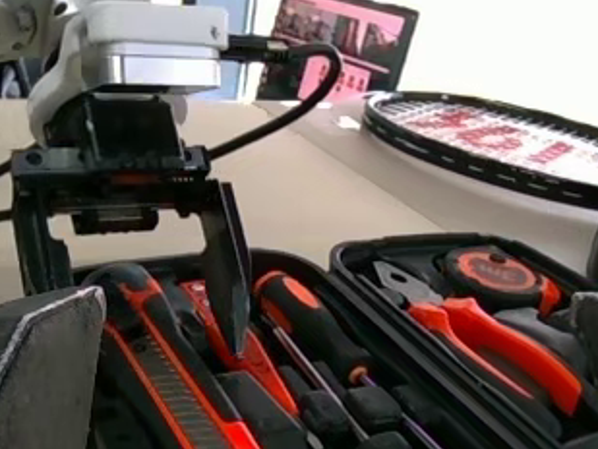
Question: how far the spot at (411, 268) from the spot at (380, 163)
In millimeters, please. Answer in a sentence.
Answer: My estimate is 243mm.

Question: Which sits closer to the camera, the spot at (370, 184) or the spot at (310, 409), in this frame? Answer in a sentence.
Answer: I'd say the spot at (310, 409).

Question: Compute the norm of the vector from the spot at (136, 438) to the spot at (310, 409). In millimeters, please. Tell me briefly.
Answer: Just about 64mm.

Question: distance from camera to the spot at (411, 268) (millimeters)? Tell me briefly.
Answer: Estimated at 409mm.

